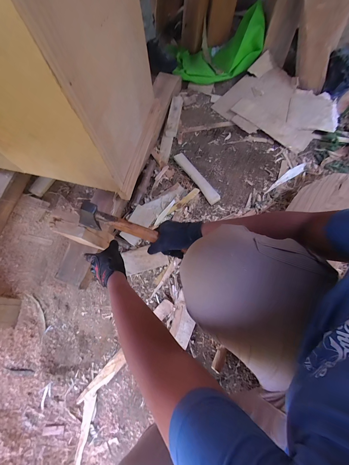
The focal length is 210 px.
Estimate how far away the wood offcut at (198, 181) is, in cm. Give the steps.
Edges: (176, 154), (217, 202)
Real span ≈ 27.1 cm
Span in pixels = √((217 - 176)² + (202 - 154)²) = 63 px
Depth = focal length · real span / span in pixels = 210 · 27.1 / 63 = 90.3 cm
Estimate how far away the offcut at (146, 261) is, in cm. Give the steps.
Edges: (125, 269), (167, 257)
Real span ≈ 17.2 cm
Span in pixels = √((167 - 125)² + (269 - 257)²) = 44 px
Depth = focal length · real span / span in pixels = 210 · 17.2 / 44 = 82.1 cm
